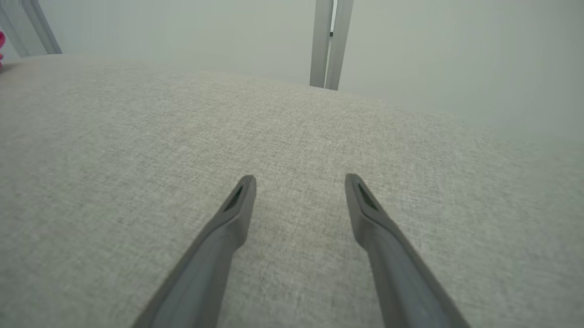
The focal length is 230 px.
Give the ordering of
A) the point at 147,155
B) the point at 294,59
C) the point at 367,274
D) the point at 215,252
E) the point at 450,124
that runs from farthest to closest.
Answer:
the point at 294,59
the point at 450,124
the point at 147,155
the point at 367,274
the point at 215,252

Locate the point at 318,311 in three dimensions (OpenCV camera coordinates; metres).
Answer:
(0.009, 0.052, 0.078)

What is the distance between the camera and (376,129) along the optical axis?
175 mm

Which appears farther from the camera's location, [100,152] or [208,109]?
[208,109]

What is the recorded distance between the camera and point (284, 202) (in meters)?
0.115

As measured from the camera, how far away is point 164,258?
91 millimetres

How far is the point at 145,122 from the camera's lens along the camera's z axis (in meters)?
0.171

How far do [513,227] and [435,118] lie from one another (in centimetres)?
11.3

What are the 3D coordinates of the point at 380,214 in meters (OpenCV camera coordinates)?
(0.032, 0.019, 0.082)

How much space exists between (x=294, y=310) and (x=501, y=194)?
13.2 centimetres

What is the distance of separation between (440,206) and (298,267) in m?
0.081

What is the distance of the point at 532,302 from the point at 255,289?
0.347ft

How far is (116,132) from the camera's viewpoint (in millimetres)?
161

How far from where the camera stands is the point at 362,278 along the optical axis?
8.7cm

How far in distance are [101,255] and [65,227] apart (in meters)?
0.029

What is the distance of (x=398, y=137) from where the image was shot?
169 millimetres

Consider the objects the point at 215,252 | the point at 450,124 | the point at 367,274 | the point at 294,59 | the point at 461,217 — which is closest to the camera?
the point at 215,252

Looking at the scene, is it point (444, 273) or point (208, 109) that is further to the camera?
point (208, 109)

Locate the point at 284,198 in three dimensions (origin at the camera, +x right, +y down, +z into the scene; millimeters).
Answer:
(-4, 18, 117)

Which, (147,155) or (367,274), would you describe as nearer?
(367,274)

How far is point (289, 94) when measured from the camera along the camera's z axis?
8.67 inches

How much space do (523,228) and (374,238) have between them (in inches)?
3.66

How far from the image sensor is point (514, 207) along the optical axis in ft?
0.385
